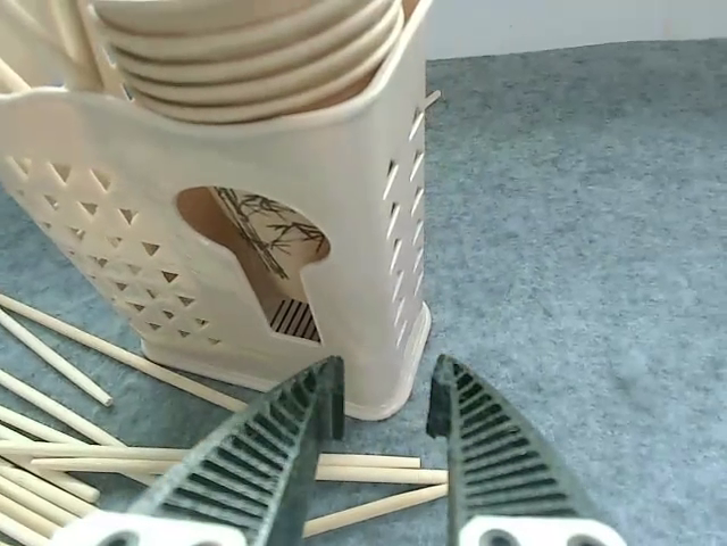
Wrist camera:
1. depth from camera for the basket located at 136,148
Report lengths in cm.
Roughly 13.4 centimetres
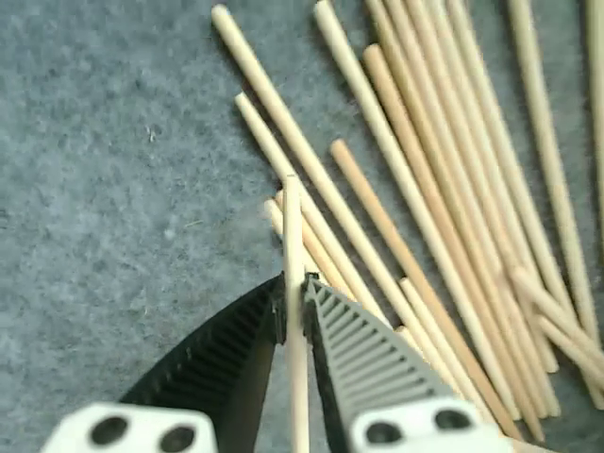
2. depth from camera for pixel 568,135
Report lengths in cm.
Roughly 16.3 centimetres
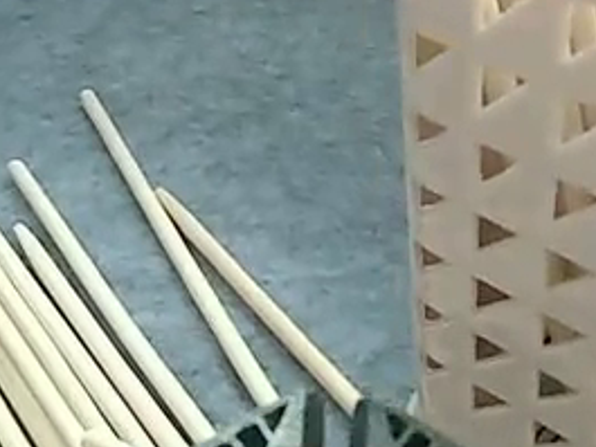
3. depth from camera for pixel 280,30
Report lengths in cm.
Roughly 40.5 centimetres
